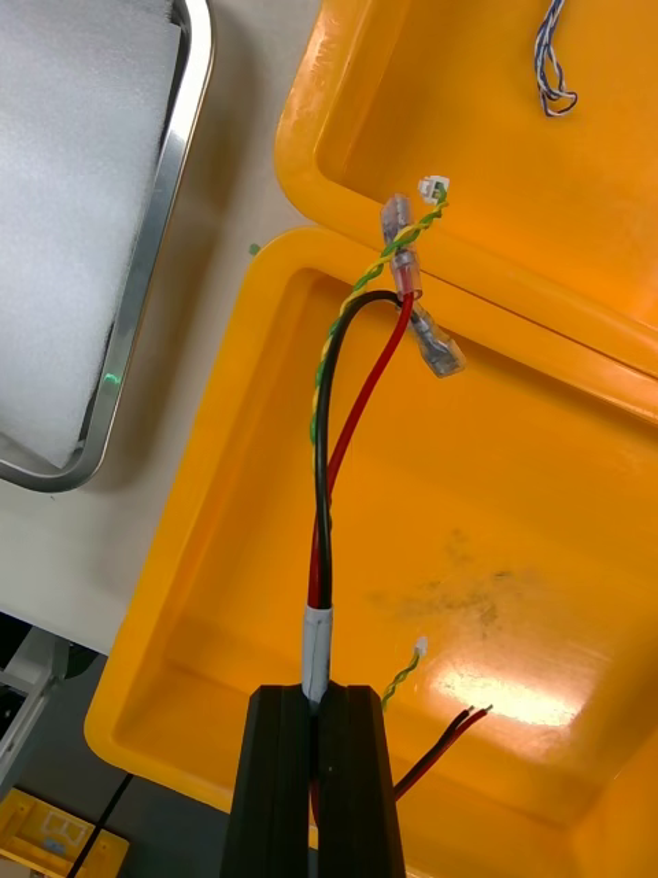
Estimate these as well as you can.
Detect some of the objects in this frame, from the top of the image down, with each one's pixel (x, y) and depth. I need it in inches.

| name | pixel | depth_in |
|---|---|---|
| white foam sheet | [85, 88] | 9.7 |
| blue and white wire | [558, 100] | 9.1 |
| yellow plastic part | [553, 222] | 9.7 |
| metal tray | [19, 467] | 11.2 |
| yellow plastic part | [502, 513] | 11.6 |
| yellow plastic part | [40, 836] | 57.8 |

